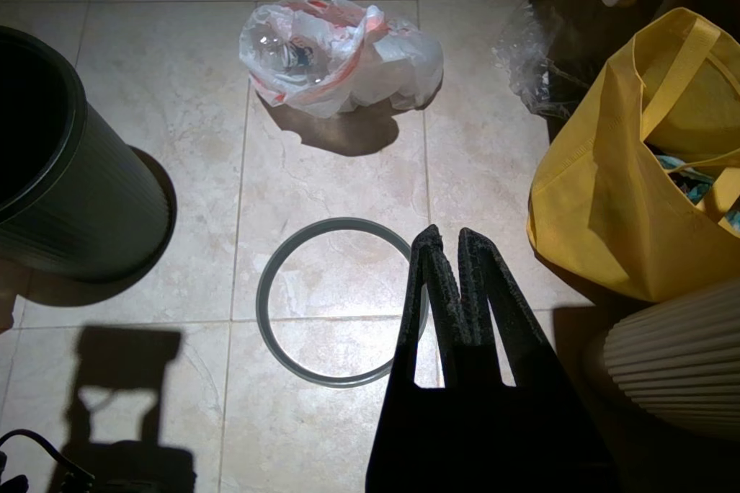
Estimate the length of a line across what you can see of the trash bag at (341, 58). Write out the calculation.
Physical span ≈ 32.8 cm
Endpoints: (241, 58), (442, 58)
Apparent span = 442 − 241 = 201 px
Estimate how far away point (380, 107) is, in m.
0.806
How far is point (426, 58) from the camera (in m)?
0.735
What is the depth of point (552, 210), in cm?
68.1
